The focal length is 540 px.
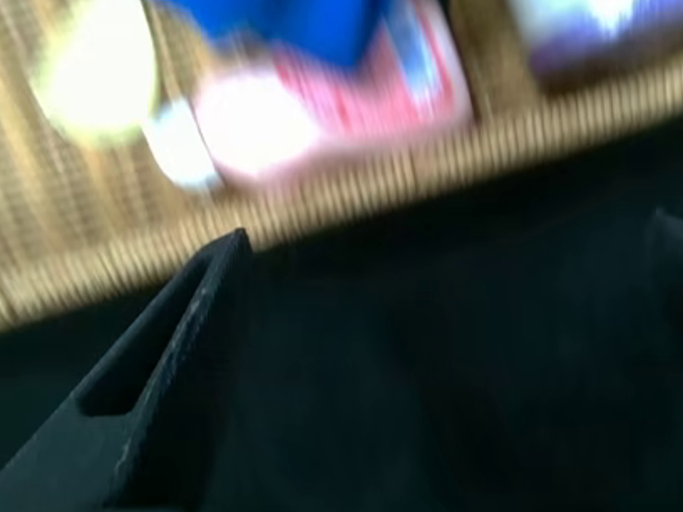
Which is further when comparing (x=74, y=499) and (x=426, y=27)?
(x=426, y=27)

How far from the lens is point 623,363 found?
0.720 feet

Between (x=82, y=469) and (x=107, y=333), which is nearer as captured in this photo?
(x=82, y=469)

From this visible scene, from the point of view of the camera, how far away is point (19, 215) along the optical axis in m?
0.242

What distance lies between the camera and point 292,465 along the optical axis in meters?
0.239

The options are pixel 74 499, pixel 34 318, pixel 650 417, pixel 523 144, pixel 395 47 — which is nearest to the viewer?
pixel 74 499

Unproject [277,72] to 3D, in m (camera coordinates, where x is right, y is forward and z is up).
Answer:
(-0.022, 0.195, 0.065)

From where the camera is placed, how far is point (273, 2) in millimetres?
168

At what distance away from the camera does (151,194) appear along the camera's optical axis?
0.773 feet

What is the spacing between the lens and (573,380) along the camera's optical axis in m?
0.223

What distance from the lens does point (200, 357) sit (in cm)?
9.1

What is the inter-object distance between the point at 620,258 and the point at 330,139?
0.131 m

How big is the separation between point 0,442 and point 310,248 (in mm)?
156

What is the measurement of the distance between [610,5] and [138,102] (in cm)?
17.9

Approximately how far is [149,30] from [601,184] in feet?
0.648

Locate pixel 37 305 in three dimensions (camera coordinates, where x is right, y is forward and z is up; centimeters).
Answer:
(-11.7, 22.5, -1.9)

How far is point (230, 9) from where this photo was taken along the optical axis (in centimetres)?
16.9
